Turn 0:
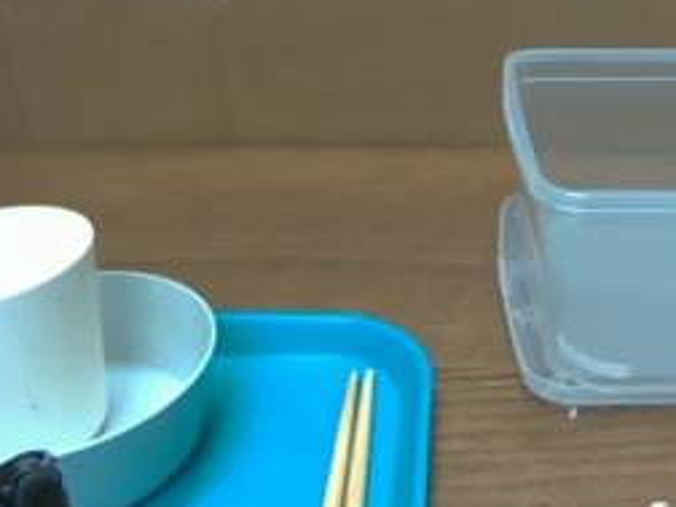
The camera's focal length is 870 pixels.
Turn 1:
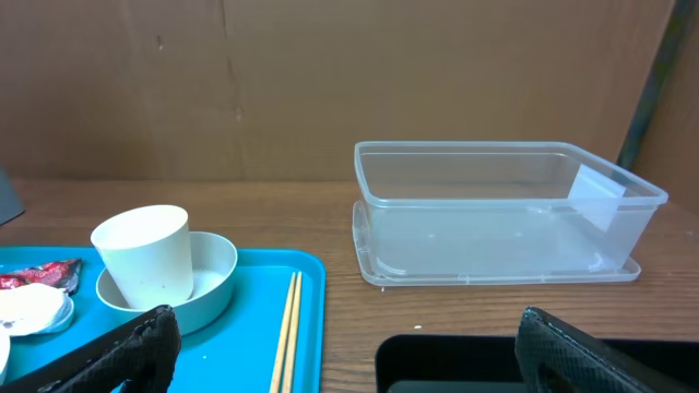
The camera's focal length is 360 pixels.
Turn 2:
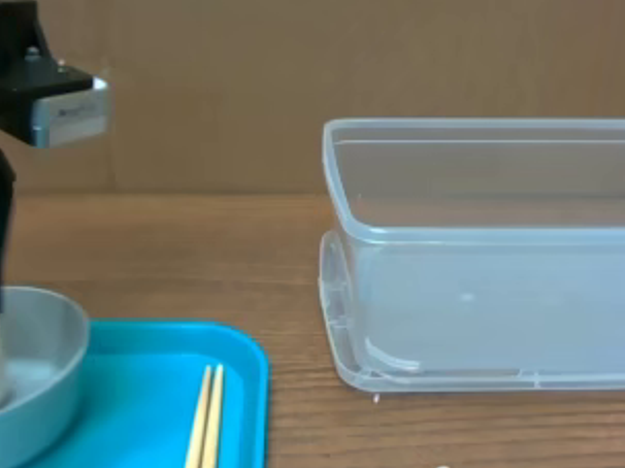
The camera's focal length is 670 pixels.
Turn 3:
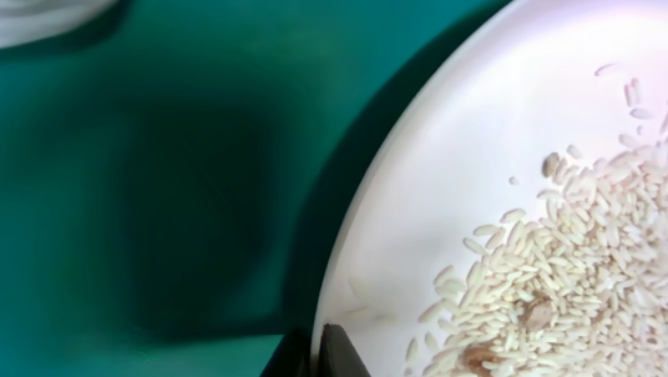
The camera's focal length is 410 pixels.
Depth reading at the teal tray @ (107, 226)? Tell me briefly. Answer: The teal tray @ (107, 226) sits about 9.0 cm away.
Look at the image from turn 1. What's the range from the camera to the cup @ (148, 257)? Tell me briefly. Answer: 29.1 cm from the camera.
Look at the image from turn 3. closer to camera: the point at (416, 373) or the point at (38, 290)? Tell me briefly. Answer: The point at (38, 290), it seems.
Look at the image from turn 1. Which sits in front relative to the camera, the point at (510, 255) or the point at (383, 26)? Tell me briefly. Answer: The nearer one is the point at (510, 255).
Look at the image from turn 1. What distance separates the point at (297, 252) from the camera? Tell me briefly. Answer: Somewhere near 40.8 cm.
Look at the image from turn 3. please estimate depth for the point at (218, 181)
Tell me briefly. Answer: 9.5 cm.
